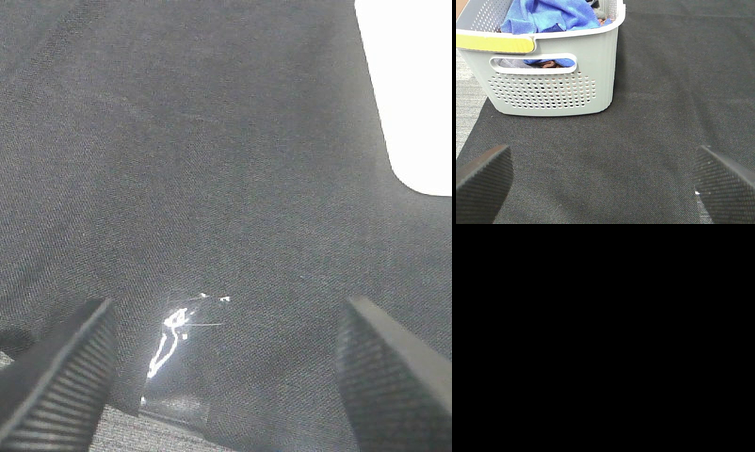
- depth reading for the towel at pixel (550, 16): 53.7 cm
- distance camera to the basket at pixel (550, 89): 37.1 cm
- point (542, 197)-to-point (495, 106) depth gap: 7.5 cm
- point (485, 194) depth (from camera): 9.5 cm
